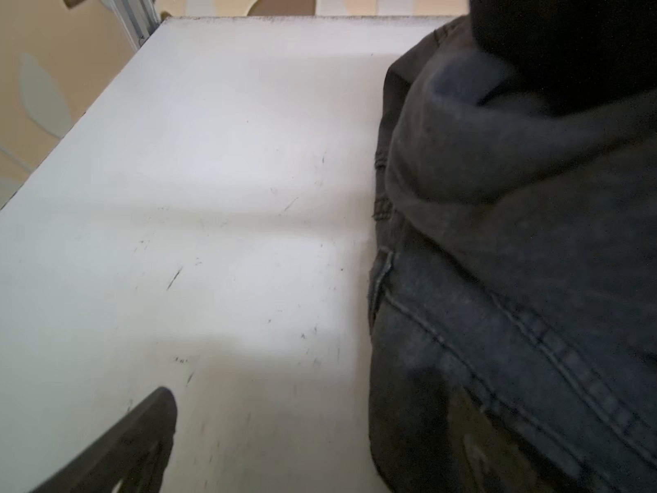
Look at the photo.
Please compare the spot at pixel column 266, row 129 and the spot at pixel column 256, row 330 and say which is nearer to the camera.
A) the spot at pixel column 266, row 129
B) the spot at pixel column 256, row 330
B
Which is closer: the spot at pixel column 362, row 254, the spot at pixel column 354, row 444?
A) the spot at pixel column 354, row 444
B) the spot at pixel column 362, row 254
A
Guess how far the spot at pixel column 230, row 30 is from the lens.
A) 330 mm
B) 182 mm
A
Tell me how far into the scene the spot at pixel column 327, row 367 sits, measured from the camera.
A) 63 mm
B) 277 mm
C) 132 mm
C
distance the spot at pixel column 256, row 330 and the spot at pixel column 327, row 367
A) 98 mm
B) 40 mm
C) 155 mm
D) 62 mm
B
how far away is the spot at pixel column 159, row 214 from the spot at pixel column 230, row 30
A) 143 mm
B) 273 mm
B
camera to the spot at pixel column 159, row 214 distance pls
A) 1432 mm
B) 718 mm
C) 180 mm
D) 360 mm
C
